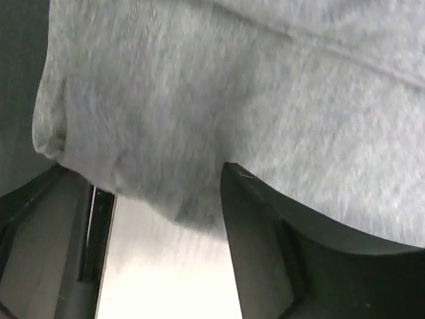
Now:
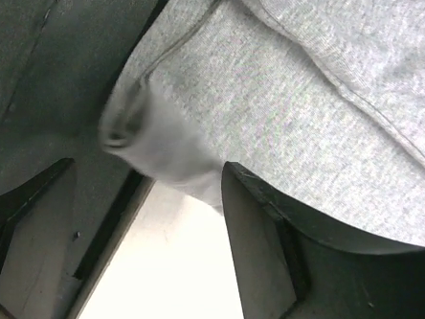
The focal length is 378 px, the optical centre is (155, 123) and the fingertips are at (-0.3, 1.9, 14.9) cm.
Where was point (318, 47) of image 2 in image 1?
out of view
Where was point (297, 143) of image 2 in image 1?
[265, 110]
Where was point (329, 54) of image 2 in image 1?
[239, 0]
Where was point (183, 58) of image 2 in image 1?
[88, 57]
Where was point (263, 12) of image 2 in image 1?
out of view
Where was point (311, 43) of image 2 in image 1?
out of view
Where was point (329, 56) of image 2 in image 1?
[241, 2]
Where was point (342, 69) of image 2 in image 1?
[268, 14]
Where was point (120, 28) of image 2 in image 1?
[23, 35]
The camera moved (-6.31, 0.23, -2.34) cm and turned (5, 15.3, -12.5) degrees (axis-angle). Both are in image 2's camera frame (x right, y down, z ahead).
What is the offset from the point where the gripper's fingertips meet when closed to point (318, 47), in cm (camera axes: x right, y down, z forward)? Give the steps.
Same point in image 1: out of view, so can't triangulate
Depth: about 14.6 cm
Right of the camera = (x - centre x) * depth / focal length = (318 - 155) * 14.6 / 378 = 6.3 cm
Down from the camera = (y - centre y) * depth / focal length = (47 - 123) * 14.6 / 378 = -2.9 cm
From the fingertips = (right, down, depth) - fingertips = (6.3, -2.9, 14.6) - (-0.3, 1.9, 14.9) = (6.6, -4.8, -0.3) cm
Between the fingers? no
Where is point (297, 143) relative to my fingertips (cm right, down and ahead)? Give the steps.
Same point in image 1: (265, 110)
Lens distortion: small
Corrected for the turn = (265, 110) rotated by (-5, -15.3, 12.5) degrees = (159, 155)
Parallax in x = 159 - 297 = -138 px
Pixels from centre = 159 - 155 = 4 px
Depth = (focal length * move right - pixels from centre * move ahead) / parallax = (378 * (-6.31) - 4 * (-2.34)) / (-138) = (-2385.18 - (-9.36)) / (-138) = -2375.82 / (-138) = 17.2 cm
Right of the camera = (x - centre x) * depth / focal length = (297 - 155) * 17.2 / 378 = 6.5 cm
Down from the camera = (y - centre y) * depth / focal length = (143 - 123) * 17.2 / 378 = 0.9 cm
From the fingertips = (right, down, depth) - fingertips = (6.5, 0.9, 17.2) - (-0.3, 1.9, 14.9) = (6.8, -1.0, 2.3) cm
Between the fingers? no
